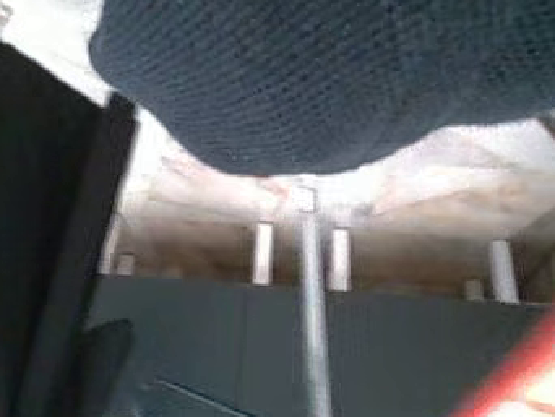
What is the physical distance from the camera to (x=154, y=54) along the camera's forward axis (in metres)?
0.10

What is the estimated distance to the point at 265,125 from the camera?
0.322ft

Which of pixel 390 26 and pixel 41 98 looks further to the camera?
pixel 41 98

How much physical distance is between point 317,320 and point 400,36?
2.689 ft

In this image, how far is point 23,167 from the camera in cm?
94.8

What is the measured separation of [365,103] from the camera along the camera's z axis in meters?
0.09

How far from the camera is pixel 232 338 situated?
145.0cm

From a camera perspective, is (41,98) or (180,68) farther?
(41,98)

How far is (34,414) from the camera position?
2.759ft

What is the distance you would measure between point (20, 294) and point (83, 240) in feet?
0.38

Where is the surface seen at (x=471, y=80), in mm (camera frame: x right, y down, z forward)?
(28, -19, 95)

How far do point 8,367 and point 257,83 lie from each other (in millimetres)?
855

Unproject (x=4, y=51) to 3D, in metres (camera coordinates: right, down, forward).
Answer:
(-0.437, -0.252, 1.011)

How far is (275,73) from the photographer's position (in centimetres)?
9.2

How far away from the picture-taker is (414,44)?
0.275ft

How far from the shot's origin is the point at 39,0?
1134 millimetres

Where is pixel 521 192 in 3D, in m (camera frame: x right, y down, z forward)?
(0.565, -0.038, 1.500)

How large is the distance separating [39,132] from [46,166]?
0.06 meters

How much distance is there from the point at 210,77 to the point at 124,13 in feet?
0.05

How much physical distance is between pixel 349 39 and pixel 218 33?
1.8 cm
